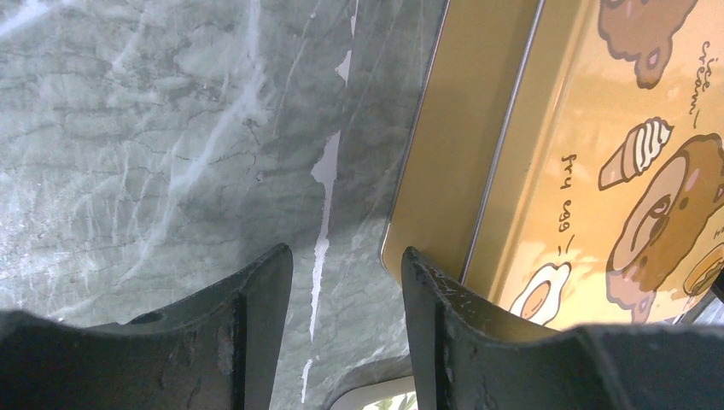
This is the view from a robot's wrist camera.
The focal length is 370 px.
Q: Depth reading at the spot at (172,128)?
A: It's about 11.6 cm away.
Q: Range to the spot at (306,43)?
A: About 12.4 cm from the camera.
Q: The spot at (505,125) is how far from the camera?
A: Close to 11.3 cm.
